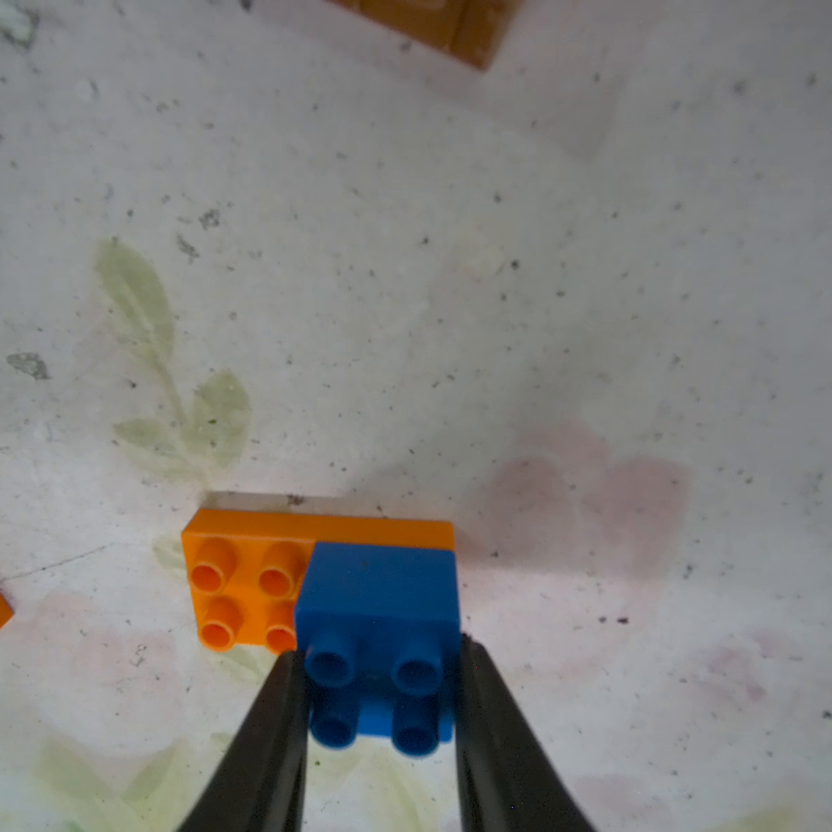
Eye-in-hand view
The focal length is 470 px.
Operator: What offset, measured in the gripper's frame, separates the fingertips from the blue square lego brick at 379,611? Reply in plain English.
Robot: Looks like 0 millimetres to the right, 18 millimetres up and 1 millimetre back.
